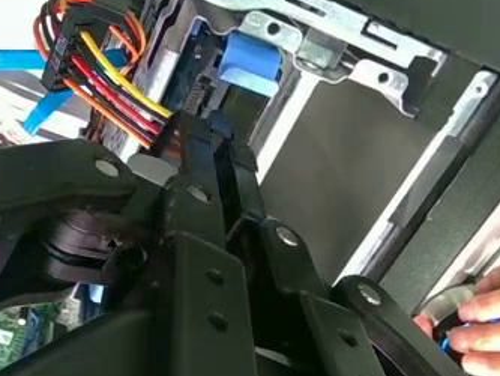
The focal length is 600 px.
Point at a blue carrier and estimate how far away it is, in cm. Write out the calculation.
Position in the image: (246, 66)
Edges: (223, 54), (276, 73)
Size in the image = √((276 − 223)² + (73 − 54)²) = 56 px
Actual size ≈ 1.6 cm
Depth = focal length × actual size / size in the image = 600 × 1.6 / 56 = 17.1 cm
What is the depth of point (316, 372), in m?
0.087
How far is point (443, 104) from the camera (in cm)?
16.4
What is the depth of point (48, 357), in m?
0.074
